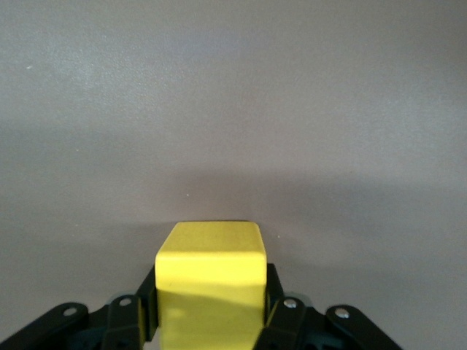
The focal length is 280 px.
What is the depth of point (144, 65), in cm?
15.8
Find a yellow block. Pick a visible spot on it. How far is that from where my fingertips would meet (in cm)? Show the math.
Where the fingertips would meet: at (216, 278), depth ≈ 16.4 cm
Yellow block: at (209, 262), depth ≈ 12.6 cm
Forward = object depth - fingertip depth = 12.6 - 16.4 = -3.8 cm
Right of the fingertips ≈ -0.1 cm
Down from the fingertips ≈ -2.1 cm
Distance = √(forward² + right² + down²) = √((-3.8)² + (-0.1)² + (-2.1)²) = 4.3 cm
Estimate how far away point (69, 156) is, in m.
0.163
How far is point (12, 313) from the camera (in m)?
0.176
